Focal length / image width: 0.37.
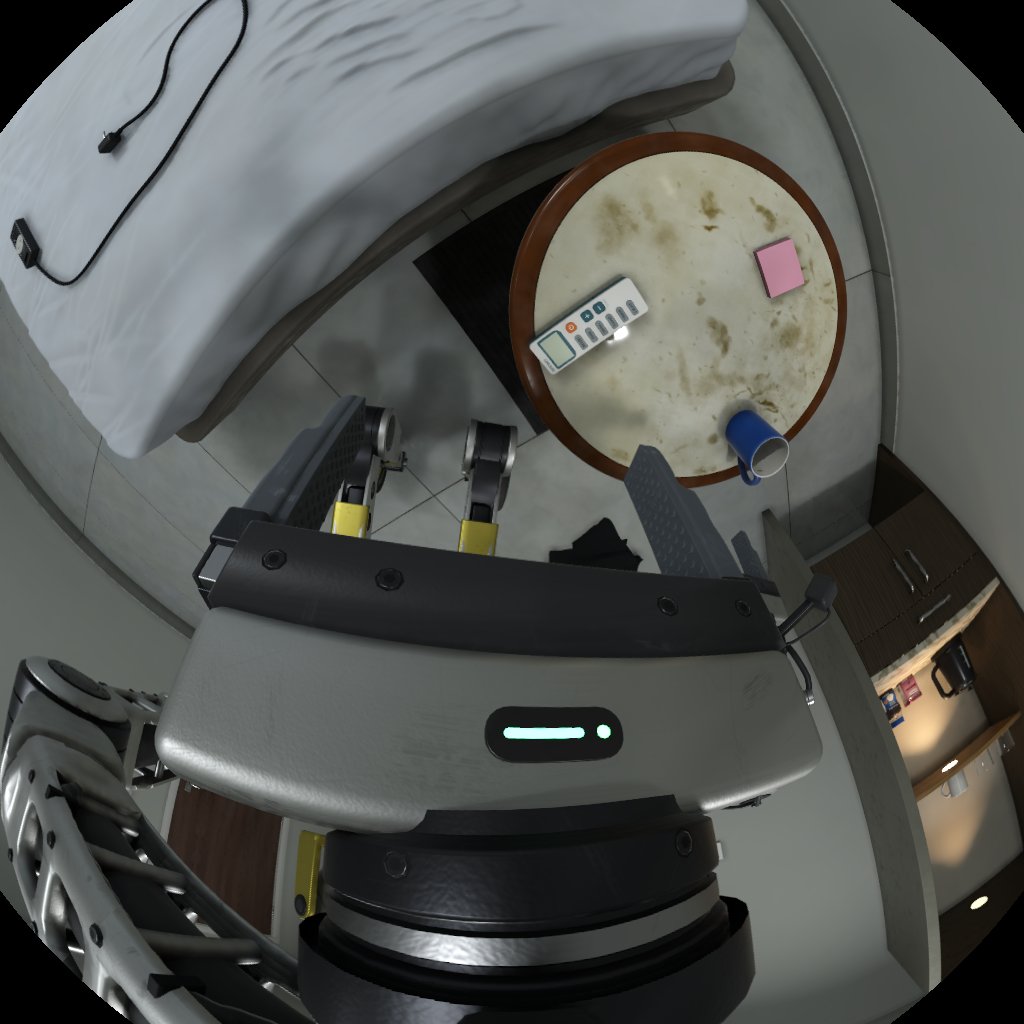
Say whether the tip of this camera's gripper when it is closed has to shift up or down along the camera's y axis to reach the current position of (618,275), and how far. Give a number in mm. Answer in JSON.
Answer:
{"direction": "up", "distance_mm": 282}

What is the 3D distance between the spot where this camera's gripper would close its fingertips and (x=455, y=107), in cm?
50.1

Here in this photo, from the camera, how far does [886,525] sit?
0.97 m

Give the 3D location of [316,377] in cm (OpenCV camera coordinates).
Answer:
(-57.8, -39.7, 98.6)

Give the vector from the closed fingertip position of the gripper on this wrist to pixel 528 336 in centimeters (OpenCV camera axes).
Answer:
(2.6, -20.8, 33.2)

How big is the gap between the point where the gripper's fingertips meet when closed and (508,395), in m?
0.96

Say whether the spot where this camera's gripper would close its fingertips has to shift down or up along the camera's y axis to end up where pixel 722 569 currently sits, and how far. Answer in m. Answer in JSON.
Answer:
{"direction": "down", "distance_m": 0.046}

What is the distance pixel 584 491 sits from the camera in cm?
129.8

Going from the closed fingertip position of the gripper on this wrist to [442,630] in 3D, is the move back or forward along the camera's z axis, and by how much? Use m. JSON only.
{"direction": "back", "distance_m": 0.096}

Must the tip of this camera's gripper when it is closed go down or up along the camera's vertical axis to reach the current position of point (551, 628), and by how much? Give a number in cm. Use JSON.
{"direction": "down", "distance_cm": 4.7}

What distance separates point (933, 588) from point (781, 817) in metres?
1.08

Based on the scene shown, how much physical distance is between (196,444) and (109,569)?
1585mm

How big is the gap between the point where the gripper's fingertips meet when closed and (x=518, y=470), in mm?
1090

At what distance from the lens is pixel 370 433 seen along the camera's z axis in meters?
0.65

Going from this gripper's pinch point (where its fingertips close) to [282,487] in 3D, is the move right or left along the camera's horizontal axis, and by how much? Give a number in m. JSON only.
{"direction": "left", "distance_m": 0.056}

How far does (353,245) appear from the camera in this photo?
534 mm

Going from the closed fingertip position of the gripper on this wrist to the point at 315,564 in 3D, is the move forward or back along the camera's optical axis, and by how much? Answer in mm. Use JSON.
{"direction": "back", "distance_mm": 92}

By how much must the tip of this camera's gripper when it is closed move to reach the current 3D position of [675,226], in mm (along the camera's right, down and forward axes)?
(218, -346, 225)

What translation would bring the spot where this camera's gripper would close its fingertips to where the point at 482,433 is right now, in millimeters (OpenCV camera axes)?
(-50, -113, 534)

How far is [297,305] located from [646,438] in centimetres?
73.8
